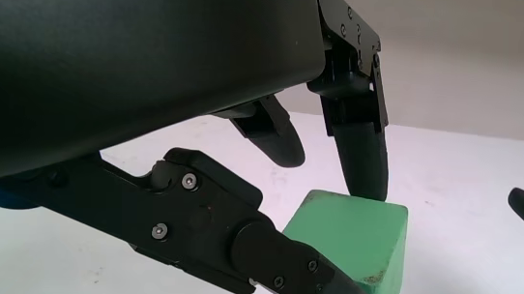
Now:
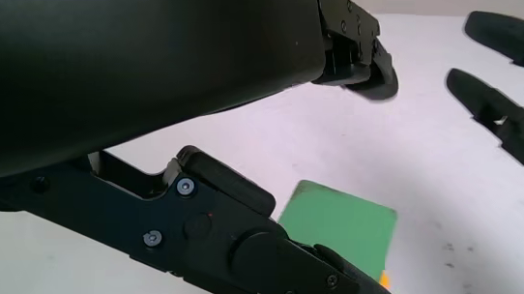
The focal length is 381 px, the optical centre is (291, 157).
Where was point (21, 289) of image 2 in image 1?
out of view
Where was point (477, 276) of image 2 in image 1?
out of view
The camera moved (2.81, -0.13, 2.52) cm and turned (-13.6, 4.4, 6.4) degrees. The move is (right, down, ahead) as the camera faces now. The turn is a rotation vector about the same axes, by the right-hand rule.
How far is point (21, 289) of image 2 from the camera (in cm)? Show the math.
Match in image 1: out of view, so can't triangulate
Estimated depth ≈ 25.8 cm
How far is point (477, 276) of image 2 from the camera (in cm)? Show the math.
Match in image 1: out of view, so can't triangulate
Estimated depth ≈ 29.1 cm
